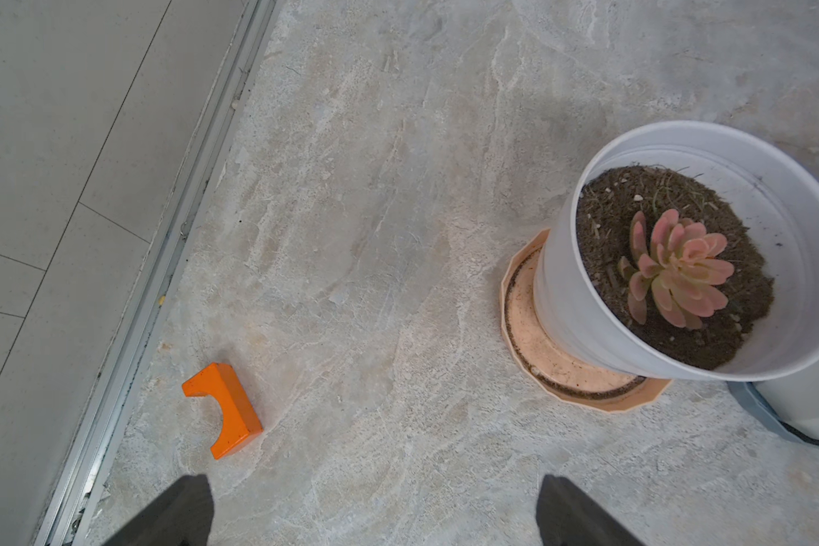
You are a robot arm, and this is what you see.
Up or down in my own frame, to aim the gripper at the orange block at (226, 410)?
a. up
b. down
b
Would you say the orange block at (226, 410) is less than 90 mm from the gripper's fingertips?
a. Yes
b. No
b
